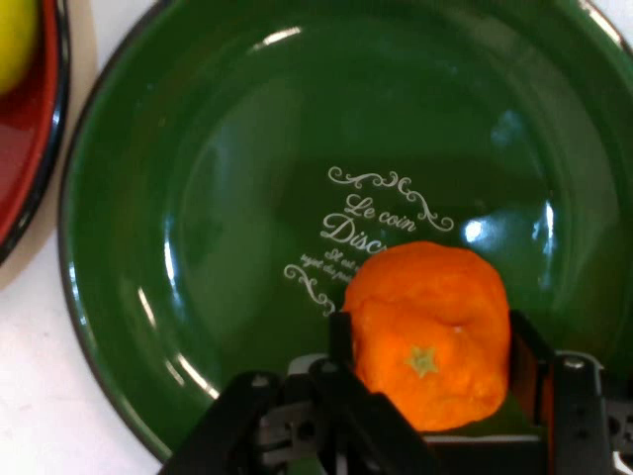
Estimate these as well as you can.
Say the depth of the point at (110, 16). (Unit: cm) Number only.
25.5
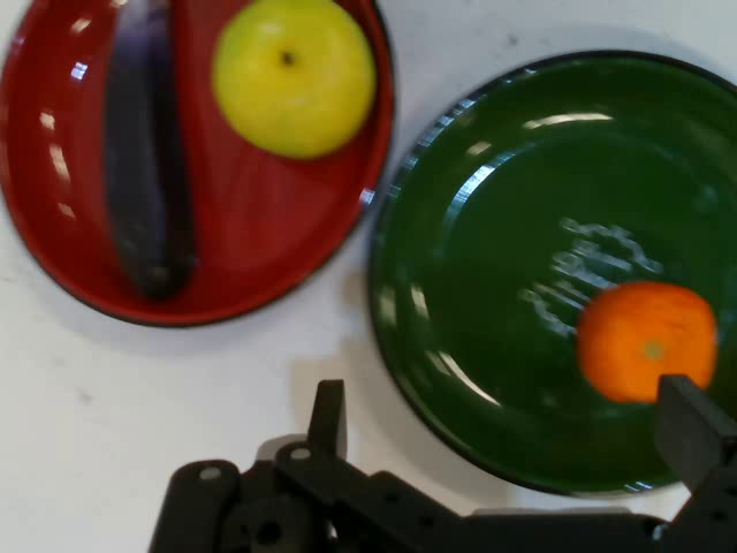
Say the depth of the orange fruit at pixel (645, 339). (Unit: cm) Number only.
32.7
